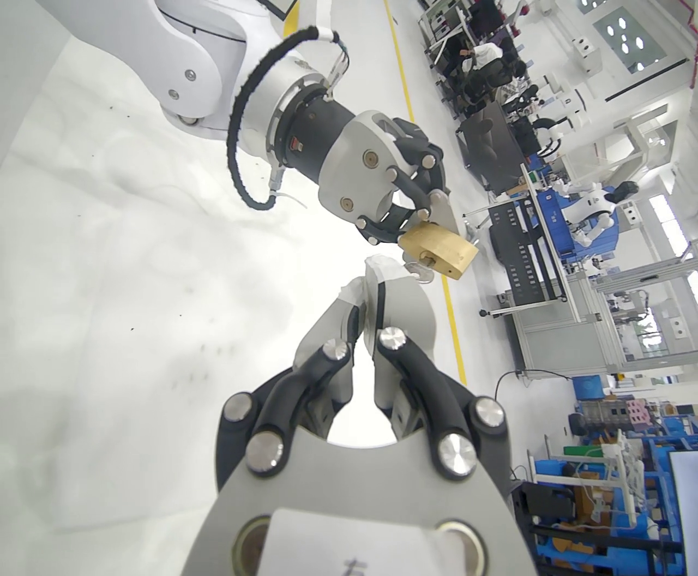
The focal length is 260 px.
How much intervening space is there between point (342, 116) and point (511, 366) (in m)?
3.153

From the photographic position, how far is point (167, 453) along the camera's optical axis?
0.736ft

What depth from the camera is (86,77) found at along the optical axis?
252mm

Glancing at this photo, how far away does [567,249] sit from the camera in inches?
82.13

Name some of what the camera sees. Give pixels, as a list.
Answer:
- white printed label [353, 551]
- small silver key [422, 271]

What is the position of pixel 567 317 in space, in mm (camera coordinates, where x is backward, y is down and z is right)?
(-2408, 372, 2114)

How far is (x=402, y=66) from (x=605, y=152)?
17.790 ft

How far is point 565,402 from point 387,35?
19.071 ft

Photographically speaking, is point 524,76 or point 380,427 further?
point 524,76

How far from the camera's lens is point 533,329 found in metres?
2.627

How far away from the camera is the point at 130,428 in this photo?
0.213 metres

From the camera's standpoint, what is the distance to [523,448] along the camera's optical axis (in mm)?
2271

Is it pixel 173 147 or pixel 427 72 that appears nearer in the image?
pixel 173 147

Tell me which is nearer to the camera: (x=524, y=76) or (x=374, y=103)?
(x=374, y=103)

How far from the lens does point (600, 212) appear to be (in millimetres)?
2546

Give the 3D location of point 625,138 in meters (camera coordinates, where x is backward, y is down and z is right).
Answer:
(-4.997, -3.025, 5.939)

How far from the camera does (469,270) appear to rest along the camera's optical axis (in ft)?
8.641

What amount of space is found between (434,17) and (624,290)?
5357 mm
